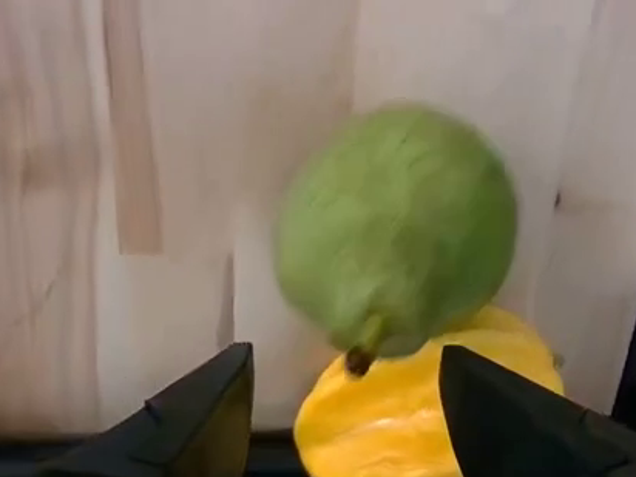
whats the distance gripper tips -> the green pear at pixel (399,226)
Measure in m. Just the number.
0.047
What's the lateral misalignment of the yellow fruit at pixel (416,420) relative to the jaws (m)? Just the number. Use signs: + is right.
0.029
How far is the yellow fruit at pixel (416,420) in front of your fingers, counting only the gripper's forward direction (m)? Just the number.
0.060
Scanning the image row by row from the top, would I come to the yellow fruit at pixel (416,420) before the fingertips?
no
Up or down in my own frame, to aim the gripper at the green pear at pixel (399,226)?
up
